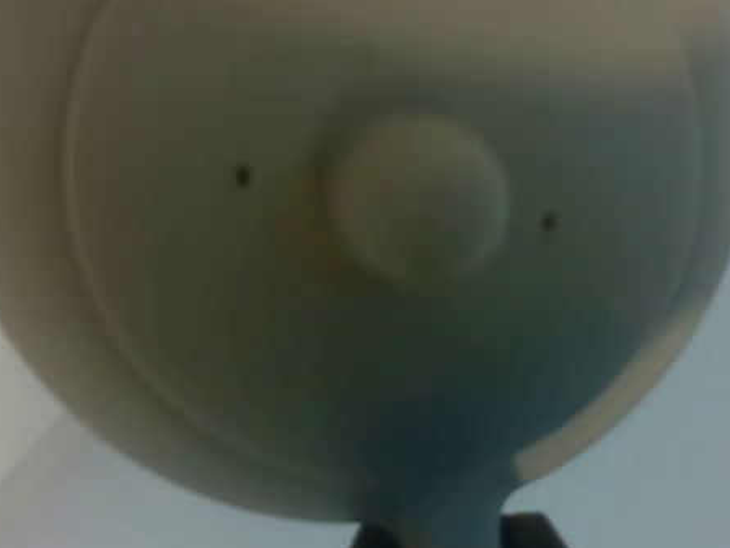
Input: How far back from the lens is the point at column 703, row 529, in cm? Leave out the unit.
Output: 42.0
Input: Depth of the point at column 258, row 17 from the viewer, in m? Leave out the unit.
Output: 0.122
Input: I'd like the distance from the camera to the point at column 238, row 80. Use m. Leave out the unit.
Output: 0.123
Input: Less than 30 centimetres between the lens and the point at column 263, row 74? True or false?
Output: true
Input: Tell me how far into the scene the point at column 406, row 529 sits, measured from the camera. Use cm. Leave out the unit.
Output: 10.9
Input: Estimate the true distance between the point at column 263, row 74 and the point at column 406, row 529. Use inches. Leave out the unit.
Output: 2.2
